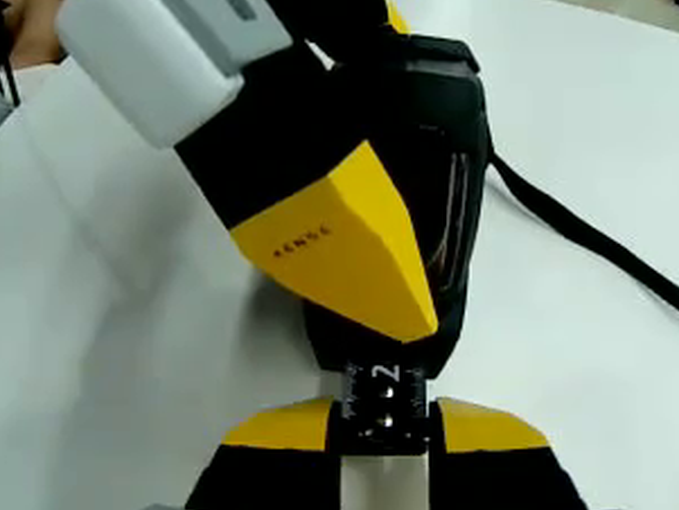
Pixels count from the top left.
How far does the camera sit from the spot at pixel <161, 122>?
0.067 meters
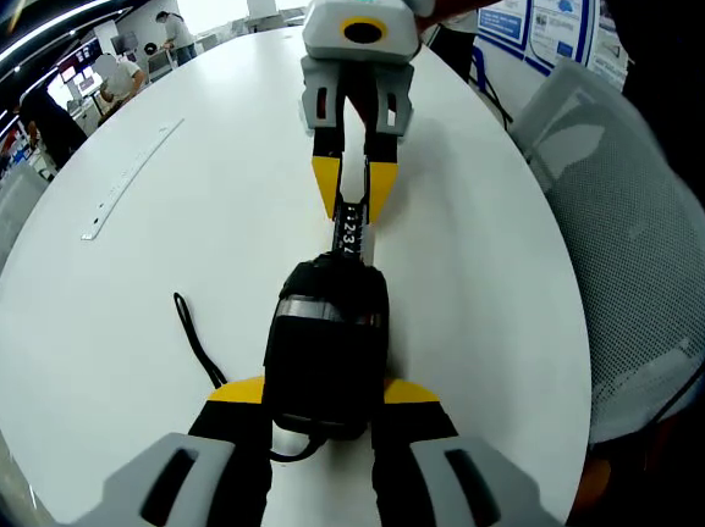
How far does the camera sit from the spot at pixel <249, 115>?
0.372 meters
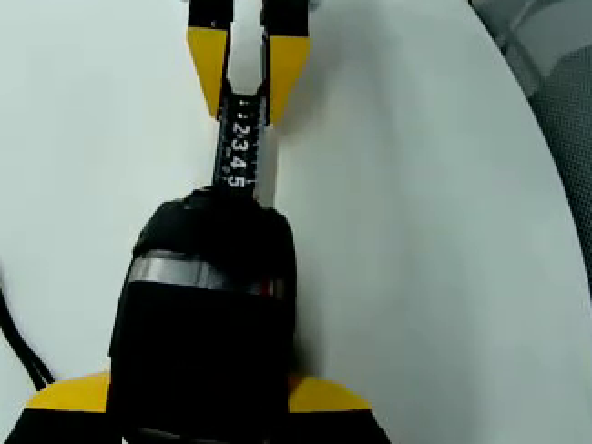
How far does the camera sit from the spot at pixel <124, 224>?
0.190 meters
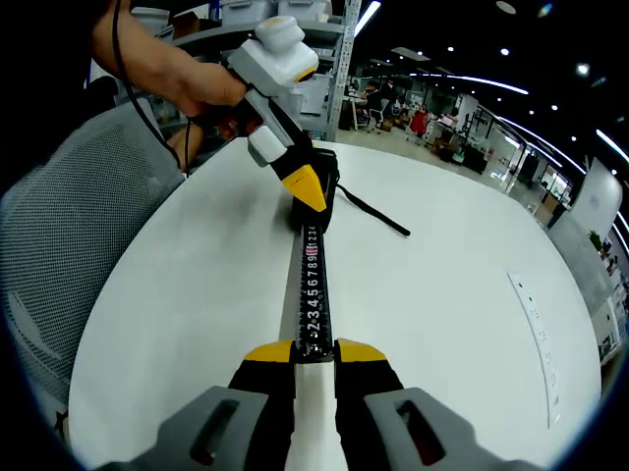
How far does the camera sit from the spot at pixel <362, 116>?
3.582 meters
